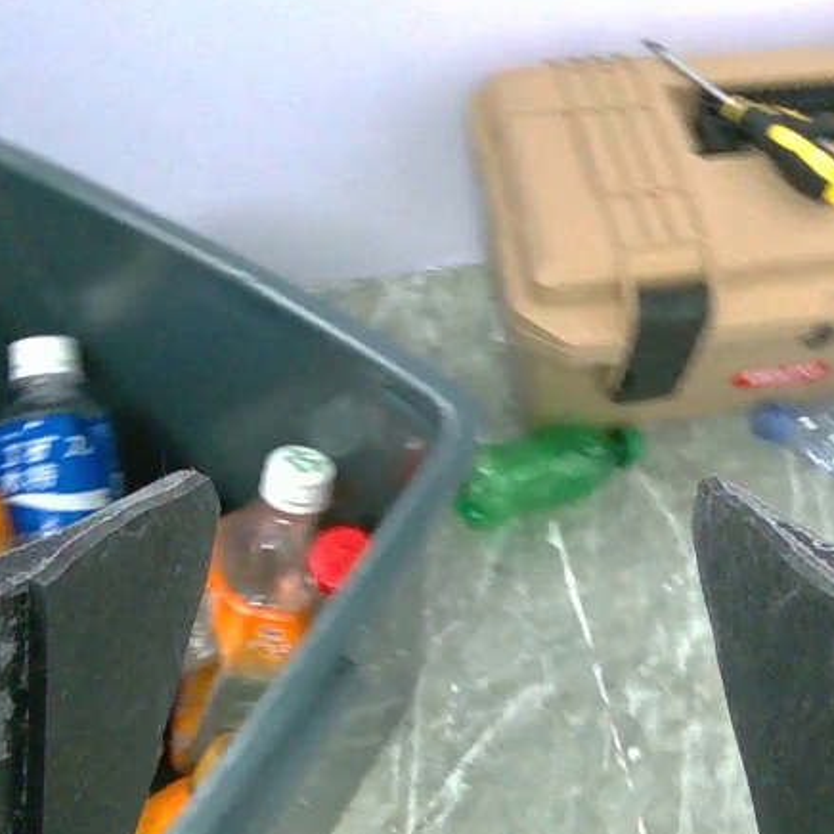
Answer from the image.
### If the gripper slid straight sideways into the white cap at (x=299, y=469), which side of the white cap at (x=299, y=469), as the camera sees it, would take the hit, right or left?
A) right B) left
A

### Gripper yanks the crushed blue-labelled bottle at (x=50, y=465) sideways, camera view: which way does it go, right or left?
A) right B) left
A

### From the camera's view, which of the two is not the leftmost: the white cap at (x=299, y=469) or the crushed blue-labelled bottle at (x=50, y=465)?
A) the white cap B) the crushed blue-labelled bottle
A

